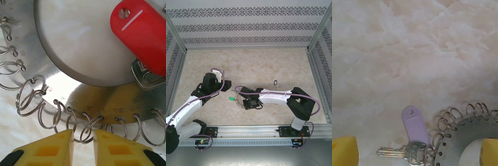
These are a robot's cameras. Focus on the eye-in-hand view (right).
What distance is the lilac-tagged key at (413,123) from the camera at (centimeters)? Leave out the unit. 26.0
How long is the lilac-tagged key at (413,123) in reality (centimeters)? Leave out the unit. 4.1
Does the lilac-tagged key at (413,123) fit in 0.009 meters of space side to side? No
